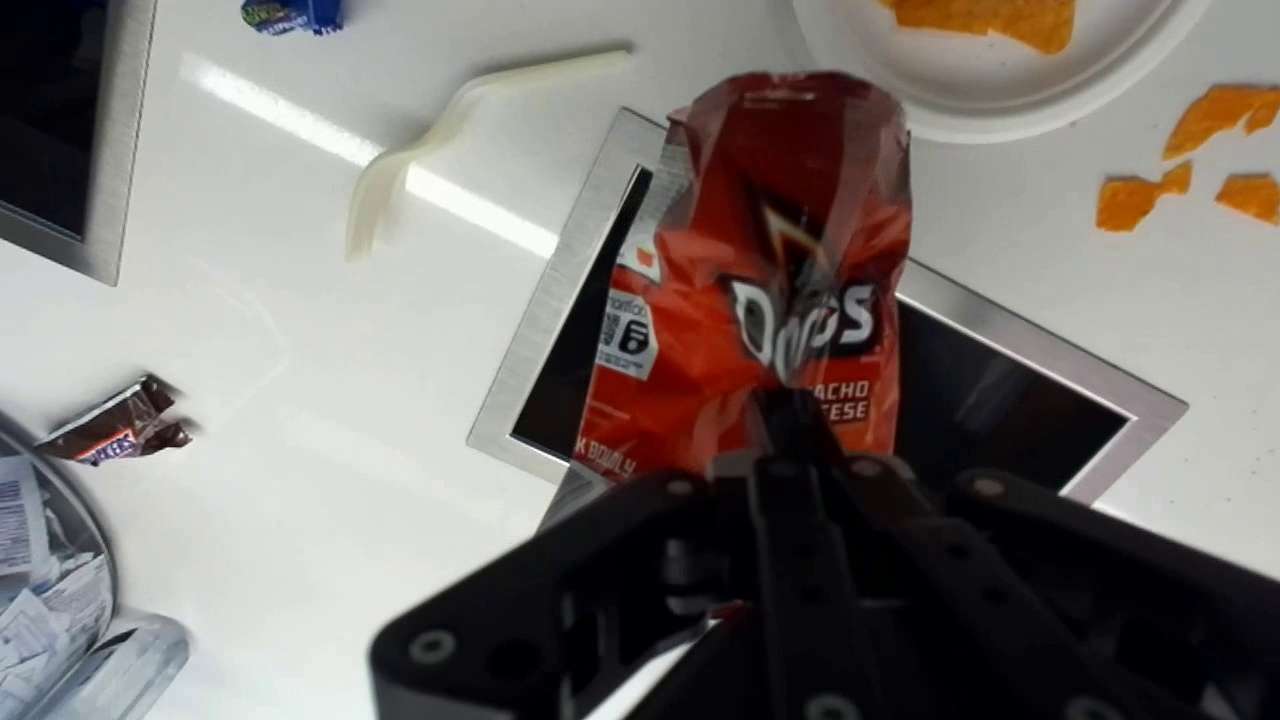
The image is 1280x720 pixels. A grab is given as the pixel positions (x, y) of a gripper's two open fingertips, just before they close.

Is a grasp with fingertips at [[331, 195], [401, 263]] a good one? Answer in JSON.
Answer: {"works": true}

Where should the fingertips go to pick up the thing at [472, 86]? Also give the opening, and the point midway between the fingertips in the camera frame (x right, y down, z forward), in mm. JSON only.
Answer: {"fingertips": [[356, 112], [442, 203]], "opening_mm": 49, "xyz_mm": [-103, -85, 308]}

